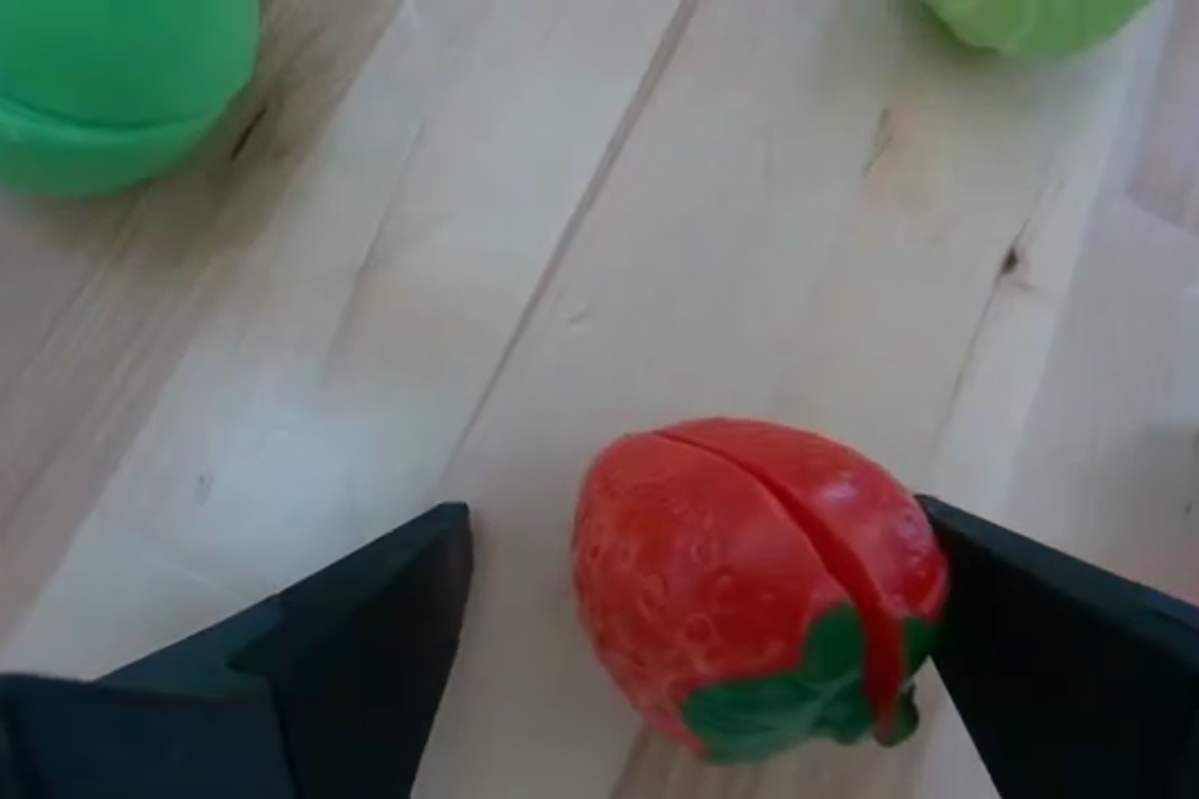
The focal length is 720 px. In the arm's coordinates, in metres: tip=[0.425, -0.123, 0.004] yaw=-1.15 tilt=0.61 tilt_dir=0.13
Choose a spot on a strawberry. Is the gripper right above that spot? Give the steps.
Strawberry: at (758, 582)
Where the gripper would land: (680, 531)
Gap right in the picture ≈ -0.001 m
Gap up in the picture ≈ -0.007 m
Picture right, in the arm's axes = (cos(yaw), sin(yaw)) = (cos(-1.15), sin(-1.15)) = (0.408, -0.913)
Picture up, in the arm's axes = (-sin(yaw), cos(yaw)) = (0.913, 0.408)
Move = gap right * picture right + gap up * picture up = -0.001 * (0.408, -0.913) + (-0.007) * (0.913, 0.408) = (-0.007, -0.002) m
Goal = tip + move = (0.425, -0.123) + (-0.007, -0.002) = (0.418, -0.125) m
Distance to move = sqrt((-0.007)^2 + (-0.002)^2) = 0.007 m
Lined up (within 0.02 m)? 0.007 < 0.02, so yes
